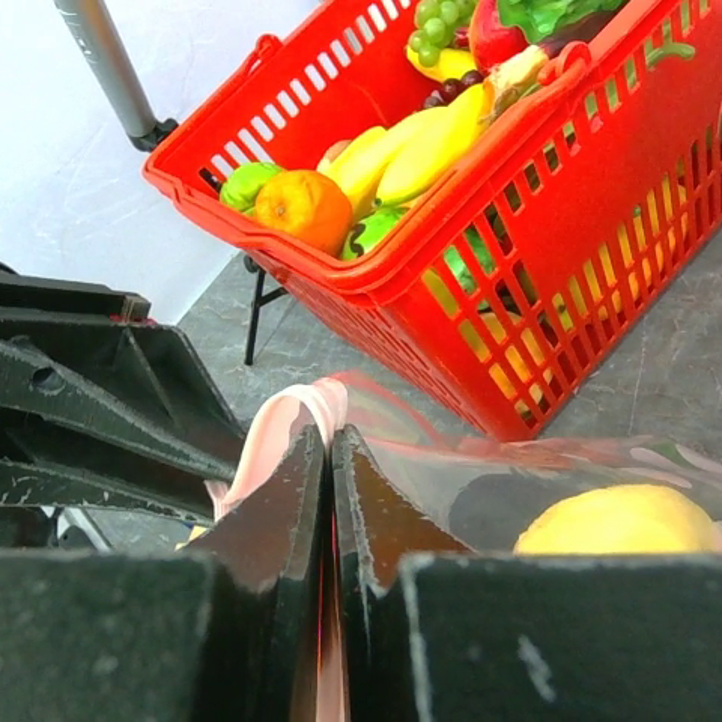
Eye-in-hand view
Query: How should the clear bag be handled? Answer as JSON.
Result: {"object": "clear plastic bag", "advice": "Keep a firm grip on the rim and move slowly so the thin plastic does not slip or tear."}
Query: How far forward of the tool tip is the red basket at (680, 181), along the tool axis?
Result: 27.9 cm
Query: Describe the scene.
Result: A gripper is closed on the pinkish edge of a clear plastic bag with a yellow item showing through it. Behind it, a red plastic basket full of assorted fruit and vegetables sits above a grey floor. A pale wall and a grey metal pole are visible at the upper left.
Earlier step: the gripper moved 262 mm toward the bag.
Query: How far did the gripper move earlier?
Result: The gripper moved 262 mm toward the bag.
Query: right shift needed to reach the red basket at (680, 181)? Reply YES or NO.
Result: YES
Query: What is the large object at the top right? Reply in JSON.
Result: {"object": "red plastic shopping basket"}
